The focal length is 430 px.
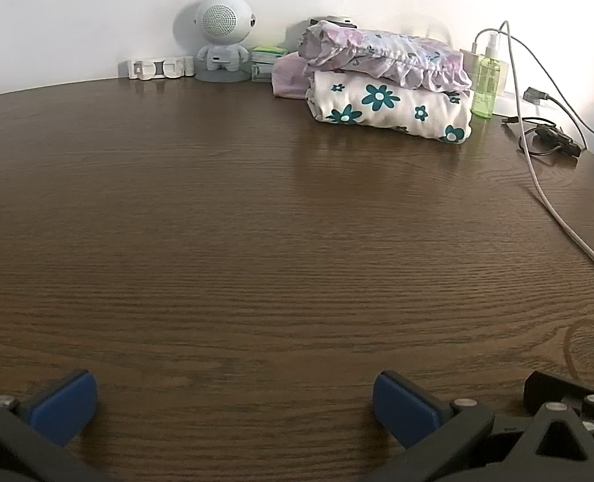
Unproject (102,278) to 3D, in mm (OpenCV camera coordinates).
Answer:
(-100, 19, 203)

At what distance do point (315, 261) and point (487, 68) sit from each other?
0.49m

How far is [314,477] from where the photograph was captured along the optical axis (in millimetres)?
128

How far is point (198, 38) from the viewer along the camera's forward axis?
0.60 metres

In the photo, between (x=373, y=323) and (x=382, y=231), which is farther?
(x=382, y=231)

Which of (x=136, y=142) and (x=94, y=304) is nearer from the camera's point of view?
(x=94, y=304)

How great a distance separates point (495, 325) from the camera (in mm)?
201

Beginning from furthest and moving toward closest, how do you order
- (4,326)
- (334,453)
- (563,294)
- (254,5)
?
(254,5), (563,294), (4,326), (334,453)

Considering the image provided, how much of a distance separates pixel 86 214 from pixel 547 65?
80.6 centimetres

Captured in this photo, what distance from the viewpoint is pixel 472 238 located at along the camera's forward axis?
271mm

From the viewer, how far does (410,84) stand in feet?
1.27

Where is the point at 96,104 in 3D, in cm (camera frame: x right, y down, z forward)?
(-24.7, -17.9, 47.8)

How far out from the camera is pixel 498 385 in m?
0.17

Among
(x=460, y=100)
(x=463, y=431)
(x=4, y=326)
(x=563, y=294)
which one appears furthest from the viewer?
(x=460, y=100)

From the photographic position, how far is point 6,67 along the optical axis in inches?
21.96

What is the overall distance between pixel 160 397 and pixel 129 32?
2.028 feet

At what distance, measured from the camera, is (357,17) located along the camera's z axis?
61.2cm

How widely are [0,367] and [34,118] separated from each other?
40.7 cm

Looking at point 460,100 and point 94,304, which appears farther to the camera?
point 460,100

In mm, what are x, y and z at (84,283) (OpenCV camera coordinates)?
(-108, 21, 198)

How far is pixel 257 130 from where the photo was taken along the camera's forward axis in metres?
0.40

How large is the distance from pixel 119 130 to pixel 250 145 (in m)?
0.14

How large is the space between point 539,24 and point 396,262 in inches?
27.03
